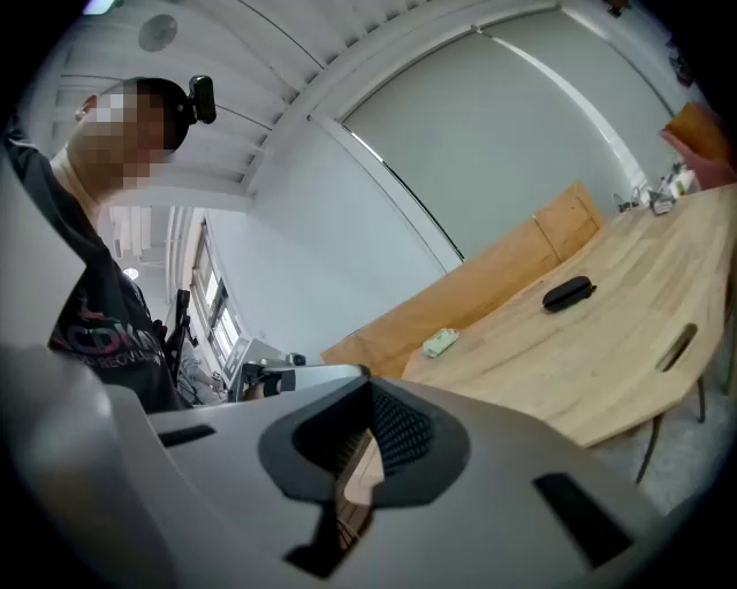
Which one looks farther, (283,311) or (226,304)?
(226,304)

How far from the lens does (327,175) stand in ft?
3.526

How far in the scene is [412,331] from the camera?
931 mm

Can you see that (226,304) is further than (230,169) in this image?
Yes

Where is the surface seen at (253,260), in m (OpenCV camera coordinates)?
(-1.164, -0.300, 1.565)

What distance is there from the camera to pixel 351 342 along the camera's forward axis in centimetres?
110.5

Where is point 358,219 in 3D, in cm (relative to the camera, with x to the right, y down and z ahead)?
(-6.0, -44.5, 103.9)

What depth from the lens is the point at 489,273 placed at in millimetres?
731

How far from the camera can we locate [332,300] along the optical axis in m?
1.224

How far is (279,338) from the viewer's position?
158.9 centimetres

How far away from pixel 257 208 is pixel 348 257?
1.161 m

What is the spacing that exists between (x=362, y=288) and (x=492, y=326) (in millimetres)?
754

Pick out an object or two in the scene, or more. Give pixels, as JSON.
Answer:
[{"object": "case", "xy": [567, 292]}]

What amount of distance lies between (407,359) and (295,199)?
1407mm

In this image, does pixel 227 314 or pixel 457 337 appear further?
pixel 227 314

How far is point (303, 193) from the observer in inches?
46.54

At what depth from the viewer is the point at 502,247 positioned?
690 mm

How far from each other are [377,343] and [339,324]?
34.3cm
